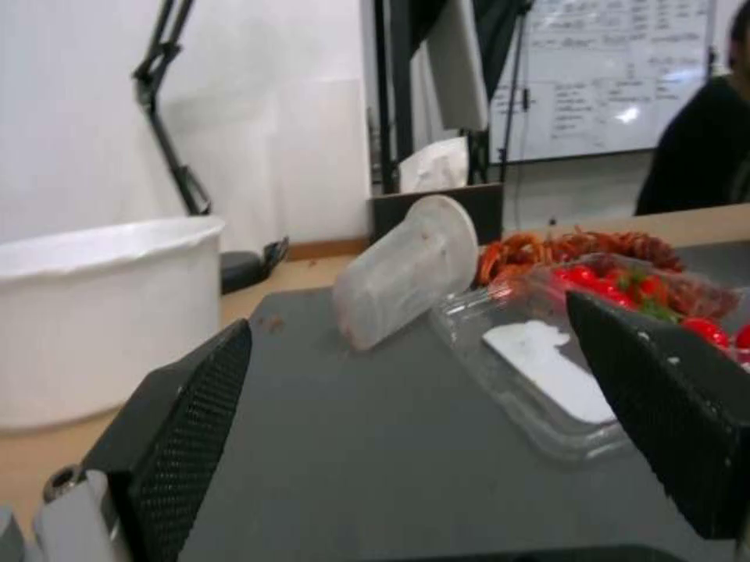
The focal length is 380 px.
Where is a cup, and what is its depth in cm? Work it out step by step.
Position in the image: (407, 277)
Edges: (335, 310), (473, 225)
Size in pixels = √((473 - 335)² + (310 - 225)²) = 162 px
Real size ≈ 15.7 cm
Distance = focal length × real size / size in pixels = 380 × 15.7 / 162 = 36.8 cm
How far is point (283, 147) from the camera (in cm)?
65.8
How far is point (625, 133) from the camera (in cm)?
243.6
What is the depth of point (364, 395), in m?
0.27
